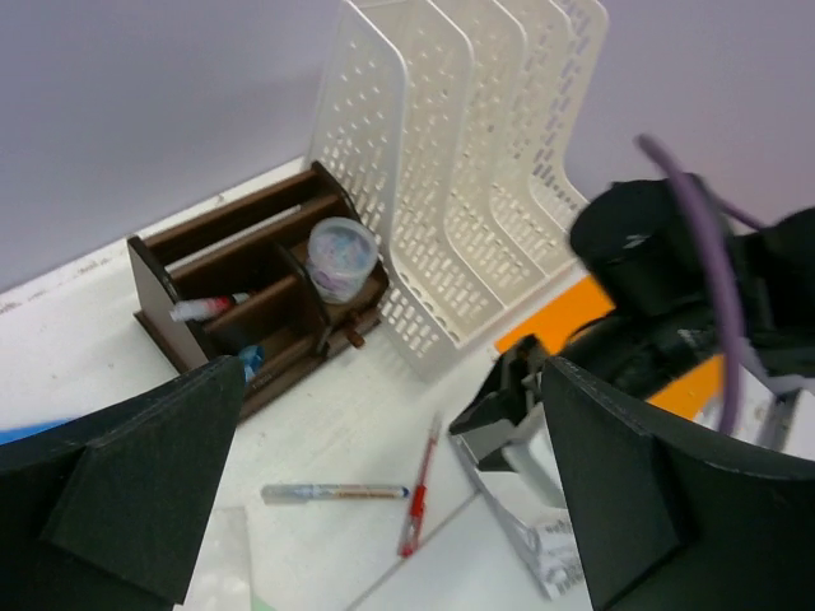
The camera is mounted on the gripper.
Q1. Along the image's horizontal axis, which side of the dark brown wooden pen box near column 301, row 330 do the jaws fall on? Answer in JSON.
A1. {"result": "right"}

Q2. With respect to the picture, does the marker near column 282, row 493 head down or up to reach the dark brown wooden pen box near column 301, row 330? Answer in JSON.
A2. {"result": "up"}

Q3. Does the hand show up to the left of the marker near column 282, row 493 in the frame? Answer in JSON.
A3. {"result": false}

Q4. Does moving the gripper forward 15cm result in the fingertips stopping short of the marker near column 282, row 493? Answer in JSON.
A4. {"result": false}

